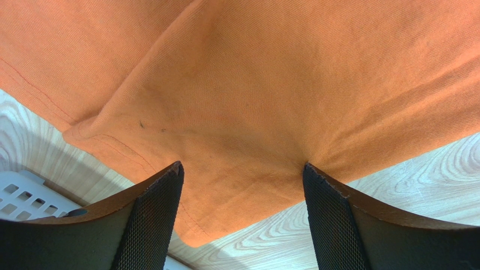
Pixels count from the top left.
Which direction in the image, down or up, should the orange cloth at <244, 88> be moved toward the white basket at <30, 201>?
down
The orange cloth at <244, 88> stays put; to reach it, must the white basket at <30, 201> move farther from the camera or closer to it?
closer
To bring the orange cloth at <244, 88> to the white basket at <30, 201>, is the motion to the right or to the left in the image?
left
